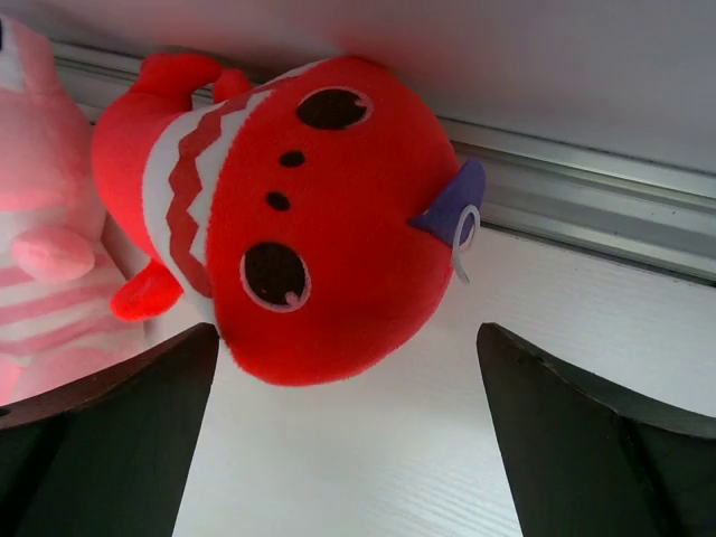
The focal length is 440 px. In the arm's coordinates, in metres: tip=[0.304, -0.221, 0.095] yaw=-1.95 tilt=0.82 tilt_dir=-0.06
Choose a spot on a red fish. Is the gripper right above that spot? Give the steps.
Red fish: at (276, 204)
Spot straight below the gripper: (347, 331)
Offset right in the picture ≈ -0.012 m
Offset up in the picture ≈ 0.041 m
Picture right, in the arm's axes = (cos(yaw), sin(yaw)) = (cos(-1.95), sin(-1.95)) = (-0.370, -0.929)
Picture up, in the arm's axes = (-sin(yaw), cos(yaw)) = (0.929, -0.370)
Move = offset right × picture right + offset up × picture up = -0.012 × (-0.370, -0.929) + 0.041 × (0.929, -0.370) = (0.043, -0.004) m
Goal = tip + move = (0.304, -0.221) + (0.043, -0.004) = (0.347, -0.225) m
Distance to move = √(0.043² + (-0.004)²) = 0.043 m
Lined up (within 0.02 m)? 0.043 ≥ 0.02, so no
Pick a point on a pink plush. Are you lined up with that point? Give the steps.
Pink plush: at (60, 332)
Spot straight below the gripper: (347, 331)
Offset right in the picture ≈ -0.156 m
Offset up in the picture ≈ -0.017 m
Picture right, in the arm's axes = (cos(yaw), sin(yaw)) = (cos(-1.95), sin(-1.95)) = (-0.370, -0.929)
Picture up, in the arm's axes = (-sin(yaw), cos(yaw)) = (0.929, -0.370)
Move = offset right × picture right + offset up × picture up = -0.156 × (-0.370, -0.929) + (-0.017) × (0.929, -0.370) = (0.042, 0.151) m
Goal = tip + move = (0.304, -0.221) + (0.042, 0.151) = (0.346, -0.070) m
Distance to move = √(0.042² + 0.151²) = 0.157 m
Lined up (within 0.02 m)? 0.157 ≥ 0.02, so no
